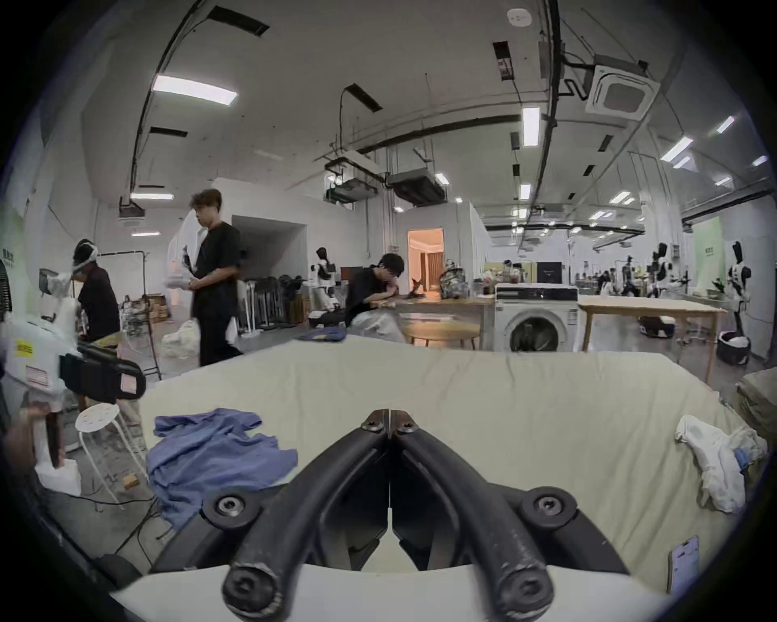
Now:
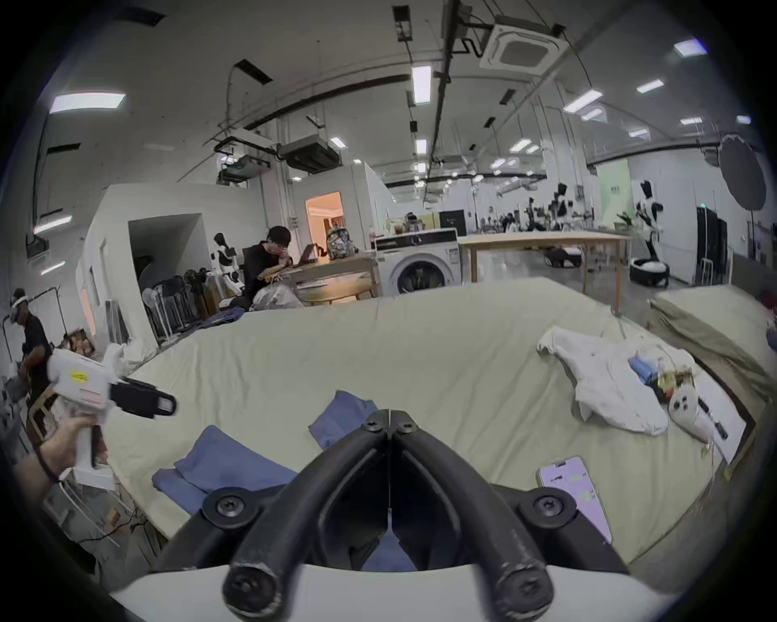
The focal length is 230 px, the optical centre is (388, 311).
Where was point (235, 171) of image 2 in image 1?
[343, 191]
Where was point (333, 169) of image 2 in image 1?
[438, 205]
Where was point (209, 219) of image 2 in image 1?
[312, 232]
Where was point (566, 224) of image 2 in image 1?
[664, 290]
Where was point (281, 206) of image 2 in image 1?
[384, 233]
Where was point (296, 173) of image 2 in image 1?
[400, 203]
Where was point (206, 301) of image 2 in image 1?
[296, 307]
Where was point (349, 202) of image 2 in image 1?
[450, 240]
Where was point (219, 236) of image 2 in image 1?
[321, 250]
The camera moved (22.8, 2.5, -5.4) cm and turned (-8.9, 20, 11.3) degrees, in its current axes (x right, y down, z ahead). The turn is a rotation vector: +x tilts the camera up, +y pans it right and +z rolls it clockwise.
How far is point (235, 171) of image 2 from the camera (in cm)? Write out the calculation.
In image 1: (343, 191)
Lens distortion: too large to triangulate
Depth ~ 425.9 cm
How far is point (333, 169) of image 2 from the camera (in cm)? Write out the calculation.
In image 1: (438, 205)
Lens distortion: too large to triangulate
Depth ~ 576.8 cm
